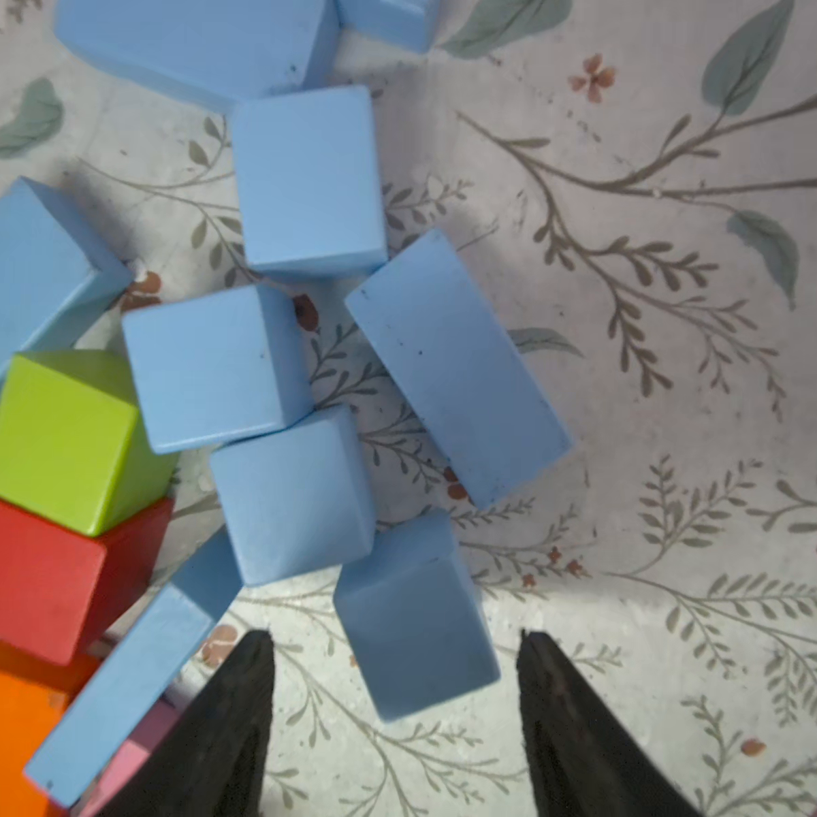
Q: If you stood where the camera is, facing the same way, which way, right or left, would you turn your head to look straight at the green cube near 67,438?
A: Left.
Q: If pixels are streamed from the bottom row upward, does the red cube near 45,572 arrive before the green cube near 67,438?
A: Yes.
Q: Should a rope on the red cube near 45,572 be pulled leftwards to centre it in the frame?
A: No.
Q: Do you agree or disagree: the gripper isn't to the left of the green cube near 67,438 in the wrist camera image.
A: Agree.
